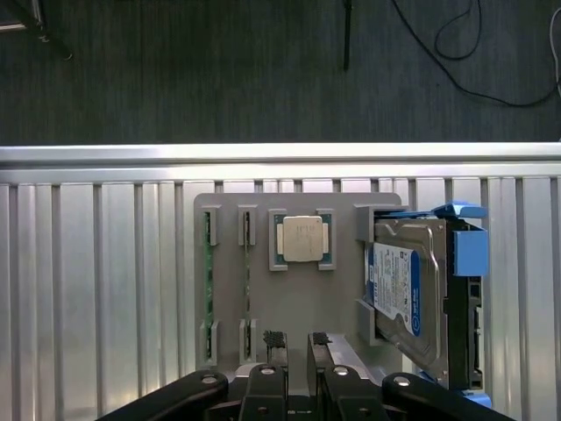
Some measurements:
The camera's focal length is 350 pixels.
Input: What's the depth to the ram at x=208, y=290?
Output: 12.6 inches
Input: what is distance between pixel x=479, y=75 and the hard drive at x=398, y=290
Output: 51.6 inches
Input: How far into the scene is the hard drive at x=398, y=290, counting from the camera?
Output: 10.3 inches
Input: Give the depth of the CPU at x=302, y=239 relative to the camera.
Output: 13.0 inches
